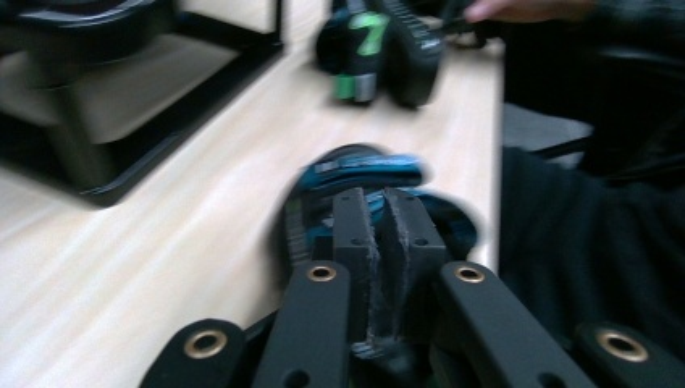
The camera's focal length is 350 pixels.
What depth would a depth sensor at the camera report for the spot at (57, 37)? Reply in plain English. I'd say 14.3 centimeters.
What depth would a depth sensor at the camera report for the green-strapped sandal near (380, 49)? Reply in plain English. I'd say 31.1 centimeters.
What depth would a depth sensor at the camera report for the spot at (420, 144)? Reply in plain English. I'd say 31.5 centimeters.
